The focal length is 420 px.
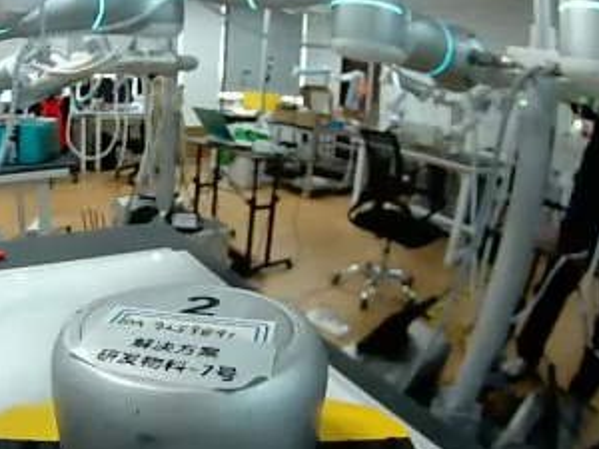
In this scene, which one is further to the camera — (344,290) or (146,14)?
(344,290)

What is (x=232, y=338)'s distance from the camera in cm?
7.1

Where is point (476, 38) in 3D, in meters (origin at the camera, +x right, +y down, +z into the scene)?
(0.429, -0.412, 0.851)

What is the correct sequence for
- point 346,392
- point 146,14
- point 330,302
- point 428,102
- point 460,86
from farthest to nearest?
1. point 428,102
2. point 330,302
3. point 460,86
4. point 146,14
5. point 346,392

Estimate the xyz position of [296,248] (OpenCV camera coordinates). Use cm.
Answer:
(-1.9, 17.0, 302.1)

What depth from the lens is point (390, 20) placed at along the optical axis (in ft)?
2.089

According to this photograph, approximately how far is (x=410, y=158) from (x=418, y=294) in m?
1.133

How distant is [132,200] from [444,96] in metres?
2.956

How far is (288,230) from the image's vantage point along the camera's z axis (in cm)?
336.6

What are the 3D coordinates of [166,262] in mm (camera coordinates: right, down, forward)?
(-223, 65, 690)

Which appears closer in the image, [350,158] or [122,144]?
[122,144]

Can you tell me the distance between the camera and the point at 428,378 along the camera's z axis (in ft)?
4.412

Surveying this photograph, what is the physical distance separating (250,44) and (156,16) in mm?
4426

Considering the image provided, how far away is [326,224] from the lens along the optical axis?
3.625m

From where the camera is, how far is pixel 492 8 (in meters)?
4.170

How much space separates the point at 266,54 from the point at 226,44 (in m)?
0.497

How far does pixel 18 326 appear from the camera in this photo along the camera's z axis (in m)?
0.434

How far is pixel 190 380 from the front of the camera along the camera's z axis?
2.31 inches

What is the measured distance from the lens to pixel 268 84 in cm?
461.6

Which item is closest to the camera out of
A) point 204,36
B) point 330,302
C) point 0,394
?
point 0,394

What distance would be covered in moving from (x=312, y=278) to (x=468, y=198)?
1.370m

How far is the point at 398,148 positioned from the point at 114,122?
311.5 cm

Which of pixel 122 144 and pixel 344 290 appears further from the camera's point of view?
pixel 122 144
